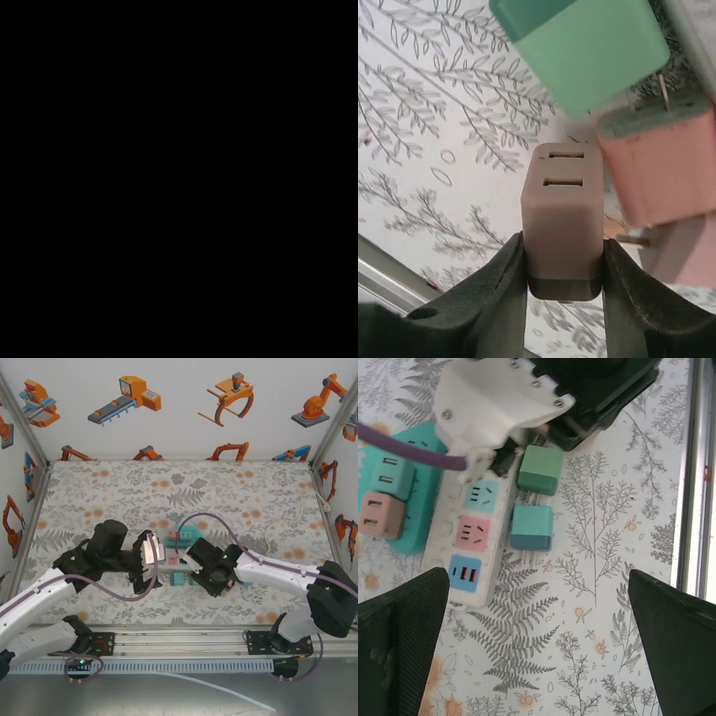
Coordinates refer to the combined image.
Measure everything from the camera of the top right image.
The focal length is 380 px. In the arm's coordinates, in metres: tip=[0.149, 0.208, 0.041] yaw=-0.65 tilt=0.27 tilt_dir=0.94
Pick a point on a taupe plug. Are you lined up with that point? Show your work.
Taupe plug: at (562, 206)
Spot straight below the gripper: (566, 244)
Offset right in the picture ≈ -0.001 m
Offset up in the picture ≈ 0.029 m
Picture right, in the arm's axes = (cos(yaw), sin(yaw)) = (cos(-0.65), sin(-0.65)) = (0.796, -0.605)
Picture up, in the arm's axes = (-sin(yaw), cos(yaw)) = (0.605, 0.796)
Move = offset right * picture right + offset up * picture up = -0.001 * (0.796, -0.605) + 0.029 * (0.605, 0.796) = (0.017, 0.024) m
Goal = tip + move = (0.149, 0.208) + (0.017, 0.024) = (0.166, 0.232) m
Distance to move = sqrt(0.017^2 + 0.024^2) = 0.029 m
Lined up (within 0.02 m)? 0.029 >= 0.02, so no
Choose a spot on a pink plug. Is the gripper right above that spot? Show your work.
Pink plug: at (660, 167)
Spot straight below the gripper: (566, 244)
Offset right in the picture ≈ 0.034 m
Offset up in the picture ≈ 0.030 m
Picture right, in the arm's axes = (cos(yaw), sin(yaw)) = (cos(-0.65), sin(-0.65)) = (0.796, -0.605)
Picture up, in the arm's axes = (-sin(yaw), cos(yaw)) = (0.605, 0.796)
Move = offset right * picture right + offset up * picture up = 0.034 * (0.796, -0.605) + 0.030 * (0.605, 0.796) = (0.045, 0.003) m
Goal = tip + move = (0.149, 0.208) + (0.045, 0.003) = (0.194, 0.211) m
Distance to move = sqrt(0.045^2 + 0.003^2) = 0.045 m
Lined up (within 0.02 m)? 0.045 >= 0.02, so no
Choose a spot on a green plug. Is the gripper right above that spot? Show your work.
Green plug: at (584, 33)
Spot straight below the gripper: (566, 244)
Offset right in the picture ≈ 0.005 m
Offset up in the picture ≈ 0.076 m
Picture right, in the arm's axes = (cos(yaw), sin(yaw)) = (cos(-0.65), sin(-0.65)) = (0.796, -0.605)
Picture up, in the arm's axes = (-sin(yaw), cos(yaw)) = (0.605, 0.796)
Move = offset right * picture right + offset up * picture up = 0.005 * (0.796, -0.605) + 0.076 * (0.605, 0.796) = (0.050, 0.057) m
Goal = tip + move = (0.149, 0.208) + (0.050, 0.057) = (0.199, 0.265) m
Distance to move = sqrt(0.050^2 + 0.057^2) = 0.076 m
Lined up (within 0.02 m)? 0.076 >= 0.02, so no
